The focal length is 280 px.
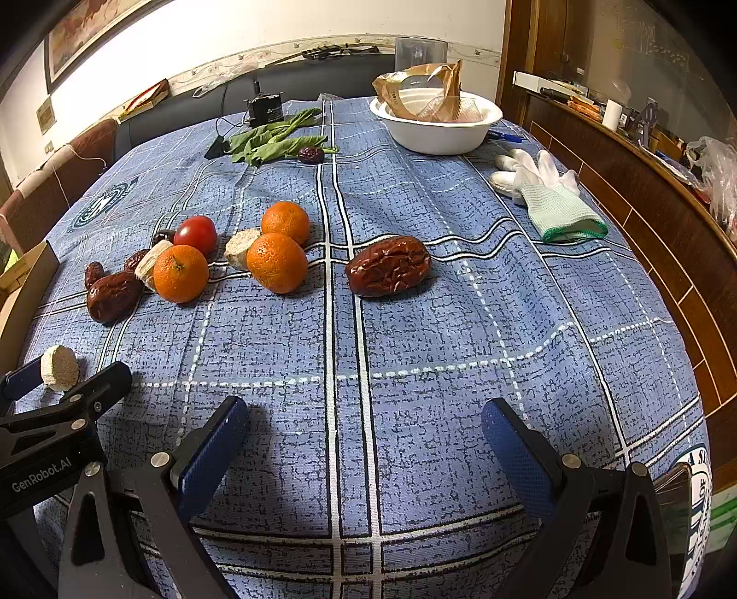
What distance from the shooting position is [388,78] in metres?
0.222

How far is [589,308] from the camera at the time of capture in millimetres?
142

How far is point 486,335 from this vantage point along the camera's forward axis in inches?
5.26

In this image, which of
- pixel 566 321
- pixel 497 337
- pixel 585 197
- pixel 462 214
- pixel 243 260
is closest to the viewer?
pixel 566 321

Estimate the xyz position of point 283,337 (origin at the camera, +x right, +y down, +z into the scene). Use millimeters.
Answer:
(-40, 10, 136)

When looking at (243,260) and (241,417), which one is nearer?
(241,417)

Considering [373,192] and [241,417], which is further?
[373,192]

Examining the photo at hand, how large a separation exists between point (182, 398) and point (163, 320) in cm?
5.8

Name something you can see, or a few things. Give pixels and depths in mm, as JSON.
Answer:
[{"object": "wrinkled date", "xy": [389, 272], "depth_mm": 139}, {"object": "tomato", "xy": [196, 235], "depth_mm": 159}, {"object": "white bowl", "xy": [435, 128], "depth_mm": 221}]

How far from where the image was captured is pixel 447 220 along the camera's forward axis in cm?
18.9

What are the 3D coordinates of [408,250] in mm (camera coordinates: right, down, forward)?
(22, -34, 137)

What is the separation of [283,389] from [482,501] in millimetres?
97

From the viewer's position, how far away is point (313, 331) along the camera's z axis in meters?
0.137

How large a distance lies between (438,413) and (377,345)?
0.043m

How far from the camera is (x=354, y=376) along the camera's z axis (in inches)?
4.84

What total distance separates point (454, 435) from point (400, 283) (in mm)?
77

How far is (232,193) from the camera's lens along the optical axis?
21.9cm

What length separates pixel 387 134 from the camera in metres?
0.286
